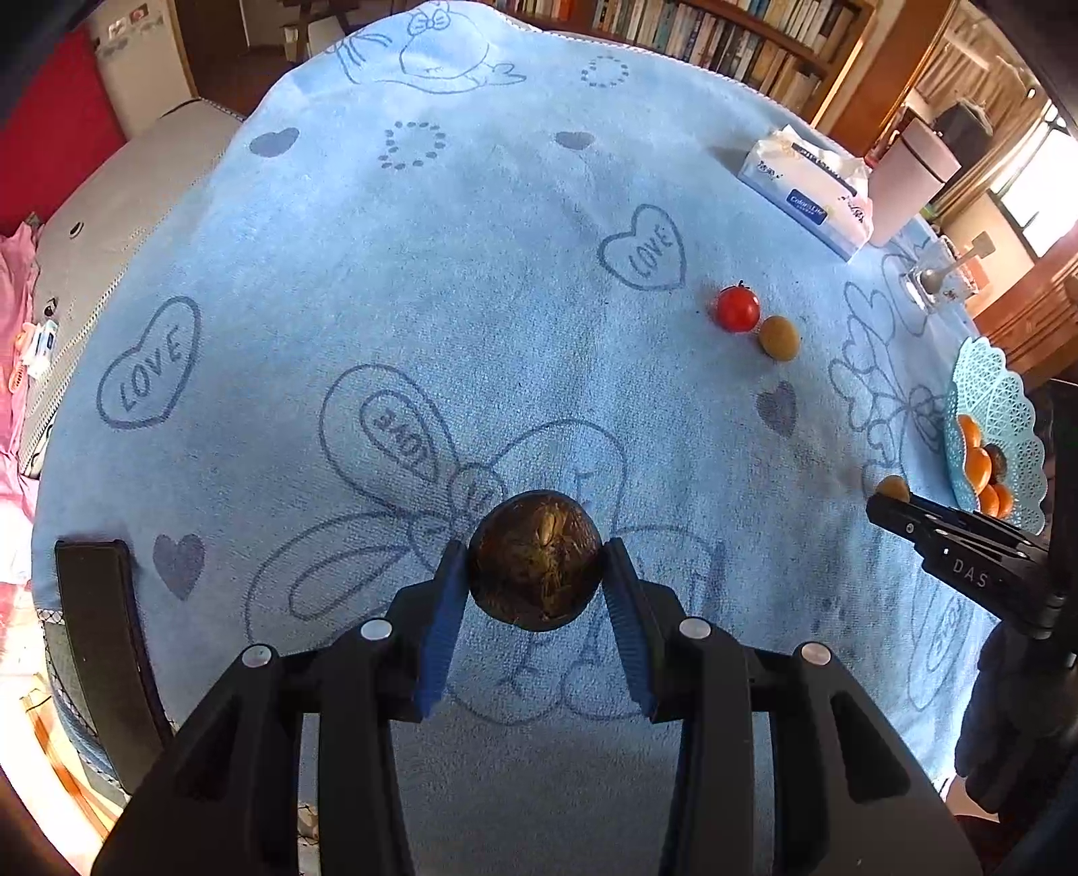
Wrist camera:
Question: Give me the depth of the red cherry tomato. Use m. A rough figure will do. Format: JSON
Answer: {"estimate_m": 0.21}

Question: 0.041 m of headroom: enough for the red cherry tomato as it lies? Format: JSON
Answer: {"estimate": true}

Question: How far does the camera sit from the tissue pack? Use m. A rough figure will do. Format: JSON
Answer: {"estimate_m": 0.23}

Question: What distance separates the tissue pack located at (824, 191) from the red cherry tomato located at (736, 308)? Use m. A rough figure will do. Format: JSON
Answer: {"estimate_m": 0.18}

